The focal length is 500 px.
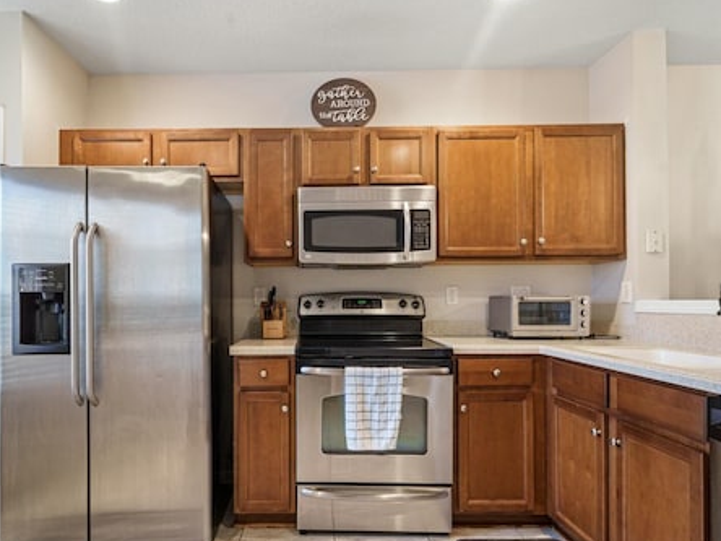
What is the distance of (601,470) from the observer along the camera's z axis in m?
2.12

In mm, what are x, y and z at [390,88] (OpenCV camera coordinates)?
(173, -1149, 3273)

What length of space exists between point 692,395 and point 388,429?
125 cm

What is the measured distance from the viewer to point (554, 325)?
297cm

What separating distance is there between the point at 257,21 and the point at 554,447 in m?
2.59

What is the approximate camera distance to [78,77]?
2.95 m

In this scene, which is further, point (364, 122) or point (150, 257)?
point (364, 122)

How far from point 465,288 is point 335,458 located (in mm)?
1398

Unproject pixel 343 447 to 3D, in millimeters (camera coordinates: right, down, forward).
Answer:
(-94, 887, 2497)

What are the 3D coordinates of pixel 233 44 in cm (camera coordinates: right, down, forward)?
(-73, -127, 282)

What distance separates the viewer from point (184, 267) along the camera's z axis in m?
2.19

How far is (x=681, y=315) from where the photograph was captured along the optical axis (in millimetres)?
2613

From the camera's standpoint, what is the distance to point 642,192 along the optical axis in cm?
296

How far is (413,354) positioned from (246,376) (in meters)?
0.85

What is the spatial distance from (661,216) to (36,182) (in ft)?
10.5

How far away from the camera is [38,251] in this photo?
2107mm

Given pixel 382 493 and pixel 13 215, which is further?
pixel 382 493

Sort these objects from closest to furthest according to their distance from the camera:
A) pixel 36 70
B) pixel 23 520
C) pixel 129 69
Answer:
pixel 23 520, pixel 36 70, pixel 129 69

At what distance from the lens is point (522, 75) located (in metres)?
3.35

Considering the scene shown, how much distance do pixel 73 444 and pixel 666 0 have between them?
3.49m

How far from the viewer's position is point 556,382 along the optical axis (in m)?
2.53

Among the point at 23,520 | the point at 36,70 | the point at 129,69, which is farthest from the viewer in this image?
the point at 129,69
